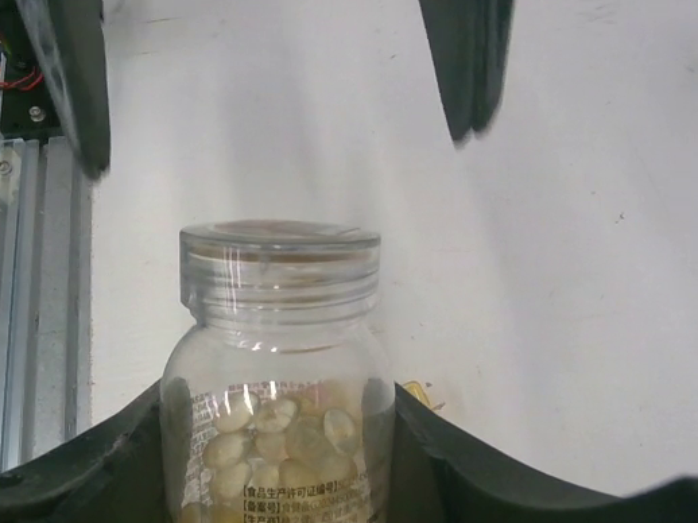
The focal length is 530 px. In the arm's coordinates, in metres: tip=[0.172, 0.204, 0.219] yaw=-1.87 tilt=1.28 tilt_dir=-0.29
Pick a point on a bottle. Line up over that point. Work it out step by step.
Bottle: pixel (279, 394)
Spot straight below the gripper: (278, 385)
Error right in the picture ~ 0.003 m
Error up in the picture ~ -0.017 m
Picture right, in the arm's axes = (cos(yaw), sin(yaw)) = (cos(-1.87), sin(-1.87)) = (-0.295, -0.956)
Picture up, in the arm's axes = (-sin(yaw), cos(yaw)) = (0.956, -0.295)
Move = error right * picture right + error up * picture up = 0.003 * (-0.295, -0.956) + (-0.017) * (0.956, -0.295) = (-0.017, 0.002) m
Goal = tip + move = (0.172, 0.204) + (-0.017, 0.002) = (0.155, 0.206) m
Distance to move = sqrt((-0.017)**2 + 0.002**2) = 0.017 m
Lined up to begin with (within 0.02 m)? 0.017 < 0.02, so yes
